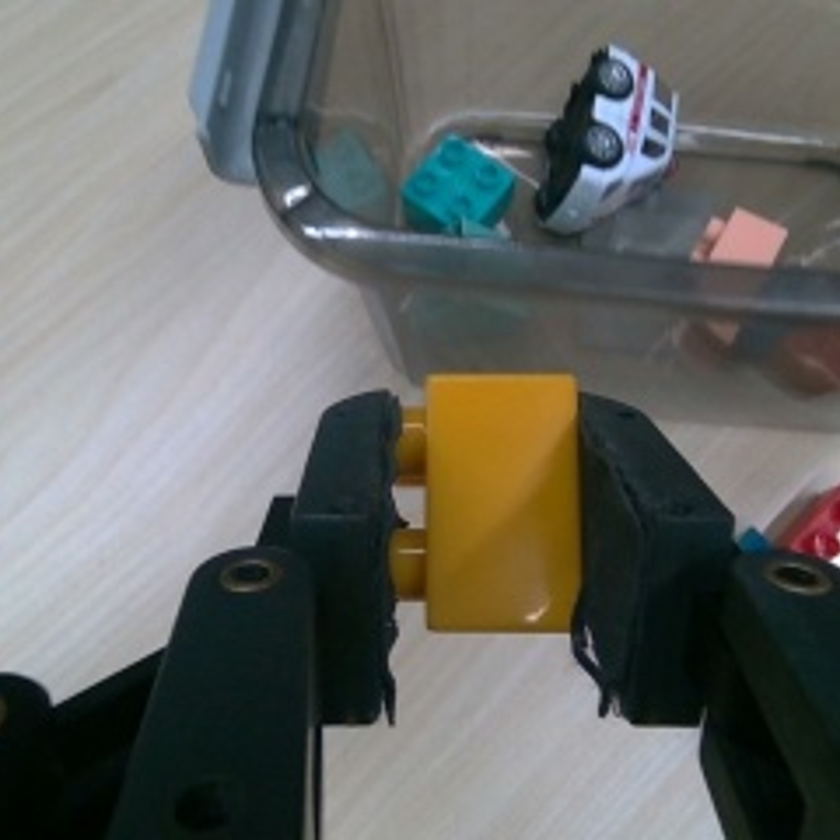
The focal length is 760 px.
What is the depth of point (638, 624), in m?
0.078
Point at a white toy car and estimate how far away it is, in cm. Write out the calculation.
Pixel: (607, 117)
Endpoints: (559, 232), (653, 71)
Size in pixels = √((653 − 559)² + (232 − 71)²) = 186 px
Physical size ≈ 6.5 cm
Depth = focal length × physical size ÷ size in pixels = 760 × 6.5 ÷ 186 = 26.6 cm
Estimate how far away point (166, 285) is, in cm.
30.0
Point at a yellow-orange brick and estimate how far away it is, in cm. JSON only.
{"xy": [502, 502], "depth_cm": 9.6}
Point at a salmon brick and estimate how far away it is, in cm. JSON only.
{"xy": [736, 239], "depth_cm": 25.8}
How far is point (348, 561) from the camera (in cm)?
7.8
